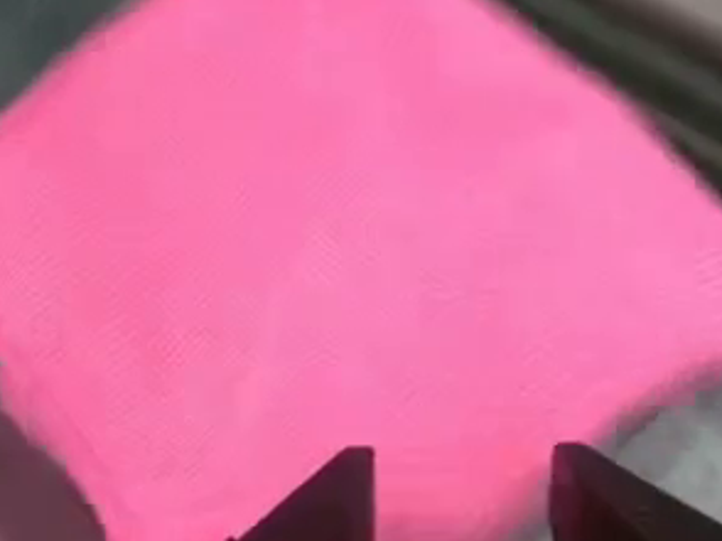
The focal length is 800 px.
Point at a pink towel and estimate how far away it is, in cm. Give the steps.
Location: (318, 229)
Opposite edges: (99, 512), (562, 59)
Apparent span = √((562 - 99)² + (512 - 59)²) = 648 px
Actual span ≈ 13.9 cm
Distance from the camera = focal length · actual span / apparent span = 800 · 13.9 / 648 = 17.2 cm
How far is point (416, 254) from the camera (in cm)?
16.4
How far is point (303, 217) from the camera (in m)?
0.175
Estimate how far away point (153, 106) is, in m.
0.190
